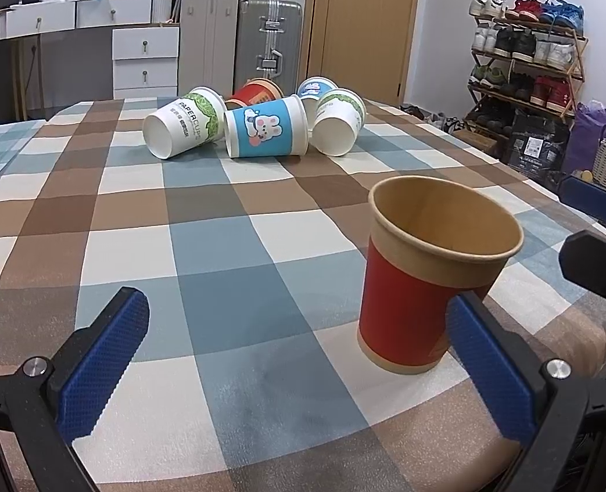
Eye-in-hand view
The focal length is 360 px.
viewer distance to the point at column 330, row 372 (cm):
17.5
depth at the point at column 205, row 55 (cm):
157.8
farther object (the point at column 443, row 438 | the point at column 161, row 227):
point at column 161, row 227
farther target (the point at column 513, row 304, the point at column 151, row 419):
point at column 513, row 304
camera range to the point at column 497, row 395 (cm):
7.9
the point at column 151, row 419 to the point at column 161, row 227 straight line (cm):
16.2
